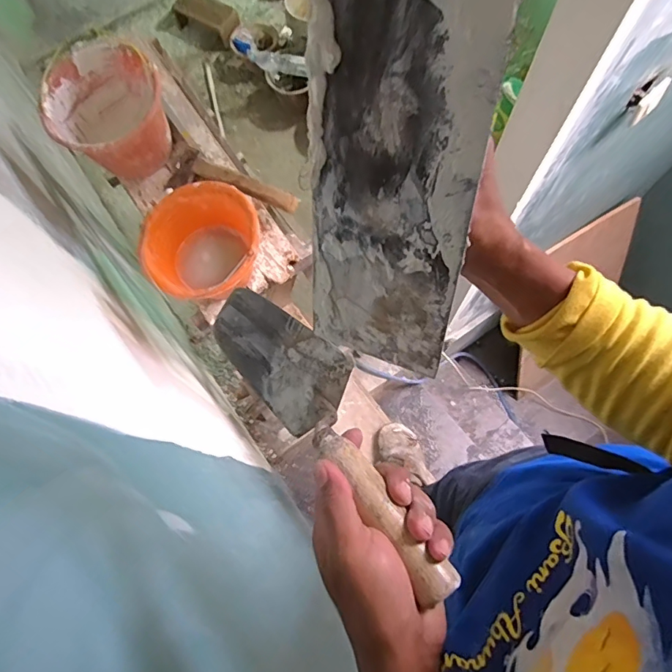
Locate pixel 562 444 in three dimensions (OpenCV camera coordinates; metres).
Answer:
(0.240, 0.115, 0.509)

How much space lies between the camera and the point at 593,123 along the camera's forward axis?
1.010 meters

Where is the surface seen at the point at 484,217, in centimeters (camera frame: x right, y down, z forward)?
(10.3, -8.3, 33.4)

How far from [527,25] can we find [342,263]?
246.7cm

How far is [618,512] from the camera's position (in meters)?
0.292

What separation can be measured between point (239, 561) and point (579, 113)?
1043mm

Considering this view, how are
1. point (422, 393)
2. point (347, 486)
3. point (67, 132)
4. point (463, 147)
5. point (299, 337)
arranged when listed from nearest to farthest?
point (463, 147) → point (347, 486) → point (299, 337) → point (67, 132) → point (422, 393)

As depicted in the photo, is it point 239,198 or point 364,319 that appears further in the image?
point 239,198

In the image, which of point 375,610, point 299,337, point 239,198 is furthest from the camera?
point 239,198

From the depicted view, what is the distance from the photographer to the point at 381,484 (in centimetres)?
34.2

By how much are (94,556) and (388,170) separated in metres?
0.409

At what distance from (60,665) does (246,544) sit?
664 mm

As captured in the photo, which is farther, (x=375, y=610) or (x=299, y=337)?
(x=299, y=337)

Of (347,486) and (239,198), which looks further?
(239,198)

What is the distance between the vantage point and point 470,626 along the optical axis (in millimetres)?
347

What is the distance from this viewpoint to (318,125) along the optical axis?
29.5 centimetres

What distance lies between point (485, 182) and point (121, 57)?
1146 millimetres

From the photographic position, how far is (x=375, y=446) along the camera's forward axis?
1366 mm

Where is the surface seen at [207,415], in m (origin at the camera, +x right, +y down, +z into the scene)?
(-0.348, 0.215, 1.305)

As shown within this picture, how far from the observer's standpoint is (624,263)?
87.41 inches

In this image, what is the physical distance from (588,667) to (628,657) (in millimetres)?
25

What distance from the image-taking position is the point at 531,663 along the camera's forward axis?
0.281 m

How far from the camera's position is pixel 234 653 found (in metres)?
0.590
